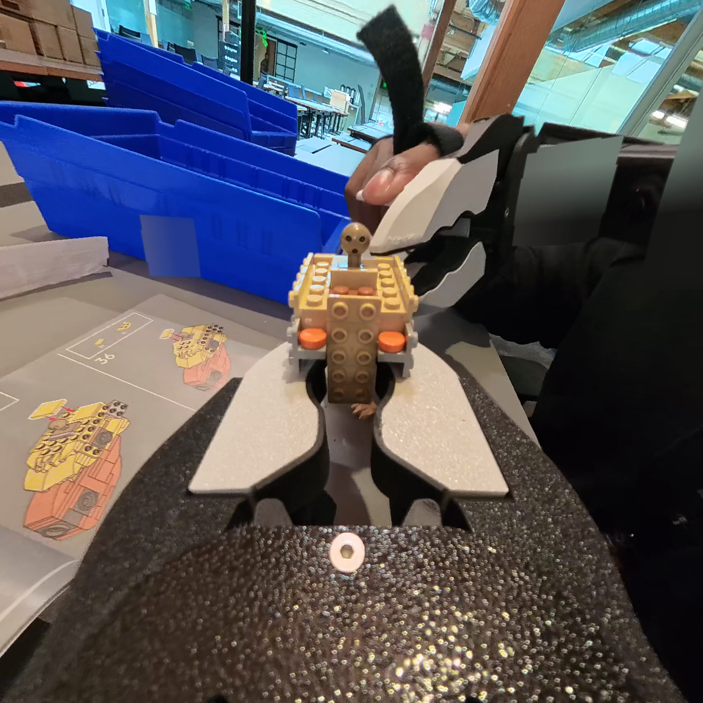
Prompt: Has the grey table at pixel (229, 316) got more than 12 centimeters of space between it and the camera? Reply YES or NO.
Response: YES.

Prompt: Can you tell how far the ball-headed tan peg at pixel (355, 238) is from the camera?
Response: 9.7 centimeters.

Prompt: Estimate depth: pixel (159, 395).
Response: 19.1 centimeters.

